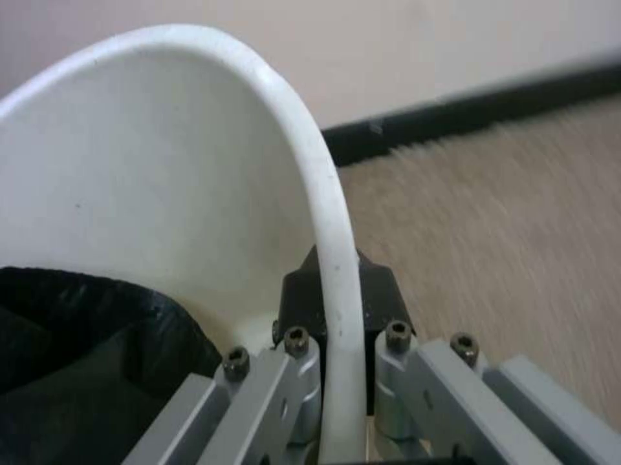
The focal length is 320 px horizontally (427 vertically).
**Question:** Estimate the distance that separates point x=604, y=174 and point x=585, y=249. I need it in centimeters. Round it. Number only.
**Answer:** 8

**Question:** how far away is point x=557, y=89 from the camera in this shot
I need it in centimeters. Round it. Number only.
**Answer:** 42

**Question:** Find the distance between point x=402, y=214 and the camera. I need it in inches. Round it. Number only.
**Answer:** 16

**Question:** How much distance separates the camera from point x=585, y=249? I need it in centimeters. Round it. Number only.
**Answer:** 33

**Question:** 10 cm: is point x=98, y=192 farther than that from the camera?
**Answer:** yes

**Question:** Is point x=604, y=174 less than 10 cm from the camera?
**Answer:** no

